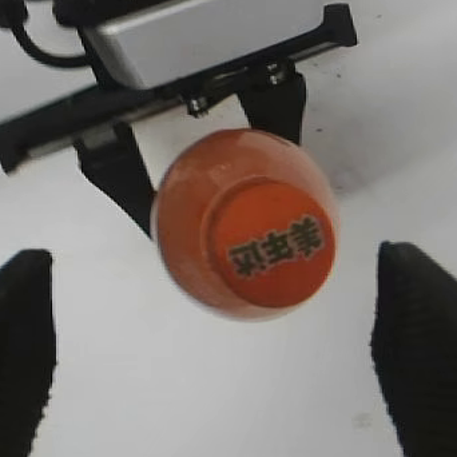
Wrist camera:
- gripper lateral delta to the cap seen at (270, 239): 12 mm right
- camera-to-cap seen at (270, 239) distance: 147 mm
